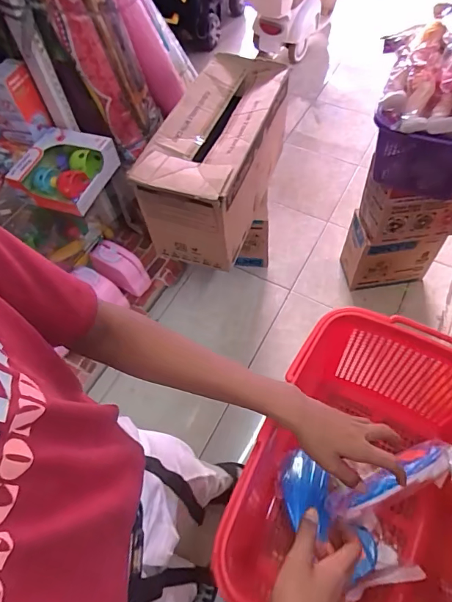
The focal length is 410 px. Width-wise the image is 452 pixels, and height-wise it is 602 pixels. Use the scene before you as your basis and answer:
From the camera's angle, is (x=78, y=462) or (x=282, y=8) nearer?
(x=78, y=462)

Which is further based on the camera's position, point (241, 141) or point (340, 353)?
point (241, 141)

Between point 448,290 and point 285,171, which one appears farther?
point 285,171

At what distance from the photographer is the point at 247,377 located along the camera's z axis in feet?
1.562

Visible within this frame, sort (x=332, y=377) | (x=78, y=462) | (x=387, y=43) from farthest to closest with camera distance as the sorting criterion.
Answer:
(x=387, y=43), (x=332, y=377), (x=78, y=462)

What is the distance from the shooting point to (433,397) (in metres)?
0.686

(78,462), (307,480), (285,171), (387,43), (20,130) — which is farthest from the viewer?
(285,171)

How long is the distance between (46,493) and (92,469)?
0.062m

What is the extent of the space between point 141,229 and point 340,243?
82.1 cm

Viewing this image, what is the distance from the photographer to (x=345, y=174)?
183.2 centimetres

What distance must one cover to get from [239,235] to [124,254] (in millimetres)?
440

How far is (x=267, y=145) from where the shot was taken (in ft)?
4.258

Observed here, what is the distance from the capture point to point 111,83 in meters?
1.211

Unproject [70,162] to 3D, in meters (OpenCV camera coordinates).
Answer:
(-0.467, -0.420, 1.226)

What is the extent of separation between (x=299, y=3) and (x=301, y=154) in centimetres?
84.9

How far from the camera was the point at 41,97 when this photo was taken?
47.49 inches

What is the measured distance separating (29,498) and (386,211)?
46.44 inches

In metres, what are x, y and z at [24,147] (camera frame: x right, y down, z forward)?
(-0.617, -0.475, 1.248)

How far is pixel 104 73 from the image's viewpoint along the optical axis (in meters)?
1.190

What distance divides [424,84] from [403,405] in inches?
26.00

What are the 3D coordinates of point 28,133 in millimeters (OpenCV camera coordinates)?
(-600, -512, 1236)

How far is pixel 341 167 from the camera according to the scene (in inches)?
71.95

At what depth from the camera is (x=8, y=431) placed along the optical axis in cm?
24.3
